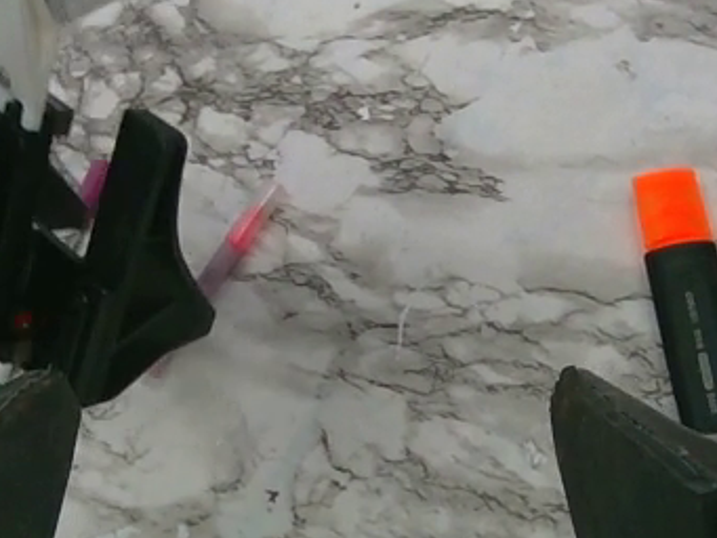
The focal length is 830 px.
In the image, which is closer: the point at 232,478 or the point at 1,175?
the point at 1,175

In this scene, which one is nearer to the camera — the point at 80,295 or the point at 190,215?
the point at 80,295

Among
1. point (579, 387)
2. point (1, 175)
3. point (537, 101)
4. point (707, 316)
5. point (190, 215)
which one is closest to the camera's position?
point (579, 387)

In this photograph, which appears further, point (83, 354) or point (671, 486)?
point (83, 354)

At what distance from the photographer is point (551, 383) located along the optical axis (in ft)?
1.12

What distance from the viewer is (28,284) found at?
268 millimetres

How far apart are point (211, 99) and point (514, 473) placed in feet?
0.88

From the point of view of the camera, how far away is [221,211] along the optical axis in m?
0.43

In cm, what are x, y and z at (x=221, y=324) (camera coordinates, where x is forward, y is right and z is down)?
(40.6, -6.8, 2.8)

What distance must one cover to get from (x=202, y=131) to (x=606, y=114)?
0.22m

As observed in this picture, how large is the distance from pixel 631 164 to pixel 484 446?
0.459 feet

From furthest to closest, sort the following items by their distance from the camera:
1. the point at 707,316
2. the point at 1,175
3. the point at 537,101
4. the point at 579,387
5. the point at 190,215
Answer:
the point at 190,215, the point at 537,101, the point at 707,316, the point at 1,175, the point at 579,387

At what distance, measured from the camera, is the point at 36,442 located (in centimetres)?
12.9

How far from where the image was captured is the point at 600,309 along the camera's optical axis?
346 millimetres

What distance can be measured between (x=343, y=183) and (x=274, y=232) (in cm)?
4.2

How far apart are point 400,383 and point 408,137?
12.6 cm

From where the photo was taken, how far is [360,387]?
0.37 metres

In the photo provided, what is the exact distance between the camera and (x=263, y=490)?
36.4cm

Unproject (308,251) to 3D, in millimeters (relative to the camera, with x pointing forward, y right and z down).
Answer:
(406, -25, -9)

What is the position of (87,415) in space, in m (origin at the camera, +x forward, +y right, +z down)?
(0.412, -0.137, 0.074)

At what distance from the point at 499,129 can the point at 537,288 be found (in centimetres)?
8.5

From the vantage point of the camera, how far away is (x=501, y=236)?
37.4cm

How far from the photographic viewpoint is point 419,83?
16.63 inches
